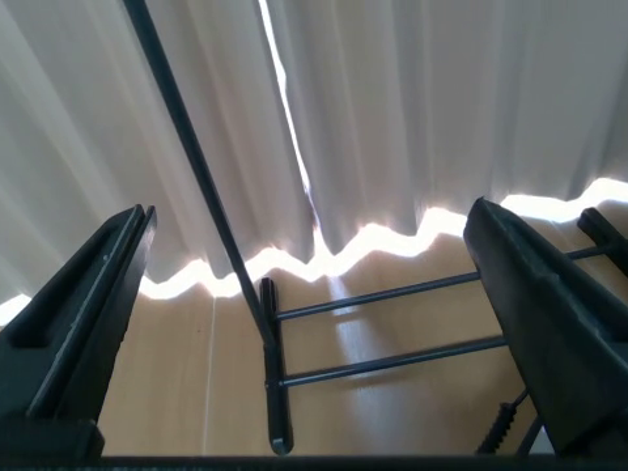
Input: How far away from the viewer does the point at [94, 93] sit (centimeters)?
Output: Around 79.1 centimeters.
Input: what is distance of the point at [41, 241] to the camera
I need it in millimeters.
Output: Depth: 1016 millimeters.
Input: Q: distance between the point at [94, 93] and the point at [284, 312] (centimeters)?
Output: Around 61.2 centimeters, point to point.
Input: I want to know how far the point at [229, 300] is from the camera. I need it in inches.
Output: The depth is 42.8 inches.
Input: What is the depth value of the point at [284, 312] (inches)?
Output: Maybe 39.9 inches.
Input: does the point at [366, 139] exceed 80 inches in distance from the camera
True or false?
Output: false
